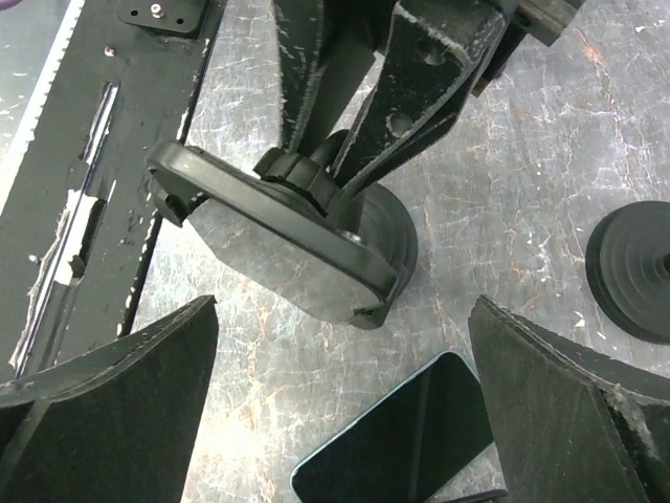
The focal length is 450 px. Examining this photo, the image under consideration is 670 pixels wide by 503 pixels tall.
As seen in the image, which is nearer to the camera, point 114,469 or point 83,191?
point 114,469

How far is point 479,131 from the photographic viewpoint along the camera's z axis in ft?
1.239

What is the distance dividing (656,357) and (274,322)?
28.9 centimetres

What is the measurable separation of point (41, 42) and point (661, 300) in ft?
1.770

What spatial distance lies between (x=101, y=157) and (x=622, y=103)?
443 mm

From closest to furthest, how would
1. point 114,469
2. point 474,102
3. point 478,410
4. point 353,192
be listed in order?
point 114,469 < point 353,192 < point 478,410 < point 474,102

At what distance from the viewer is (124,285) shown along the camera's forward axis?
0.340 metres

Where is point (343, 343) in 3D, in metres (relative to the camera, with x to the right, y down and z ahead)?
(0.007, 0.067, 0.331)

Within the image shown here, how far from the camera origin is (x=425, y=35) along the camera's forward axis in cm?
10.7

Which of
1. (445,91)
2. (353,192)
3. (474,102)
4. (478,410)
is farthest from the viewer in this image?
(474,102)

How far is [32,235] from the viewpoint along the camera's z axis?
13.60 inches

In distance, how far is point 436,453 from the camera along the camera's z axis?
1.001 ft

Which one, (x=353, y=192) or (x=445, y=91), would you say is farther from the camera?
(x=353, y=192)

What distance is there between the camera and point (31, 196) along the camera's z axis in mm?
353

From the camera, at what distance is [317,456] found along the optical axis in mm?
303

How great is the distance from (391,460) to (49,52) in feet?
1.391

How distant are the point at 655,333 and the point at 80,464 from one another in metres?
0.374

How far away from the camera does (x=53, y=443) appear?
0.067 meters

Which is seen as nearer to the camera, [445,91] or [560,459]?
[560,459]

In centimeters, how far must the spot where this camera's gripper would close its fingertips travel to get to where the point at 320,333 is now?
18.9

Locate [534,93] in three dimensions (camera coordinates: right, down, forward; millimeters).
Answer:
(174, -137, 388)

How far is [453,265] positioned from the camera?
34.8 centimetres

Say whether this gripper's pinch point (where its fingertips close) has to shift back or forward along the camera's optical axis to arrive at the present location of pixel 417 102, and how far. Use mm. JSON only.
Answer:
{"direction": "back", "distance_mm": 21}

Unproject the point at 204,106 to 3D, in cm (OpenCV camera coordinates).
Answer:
(-10.8, -12.1, 38.0)

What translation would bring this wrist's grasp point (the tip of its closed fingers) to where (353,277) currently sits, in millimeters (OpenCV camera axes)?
(2, -10, -30)

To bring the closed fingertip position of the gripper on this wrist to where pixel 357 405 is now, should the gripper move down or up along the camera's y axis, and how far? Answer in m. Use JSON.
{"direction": "down", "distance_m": 0.092}
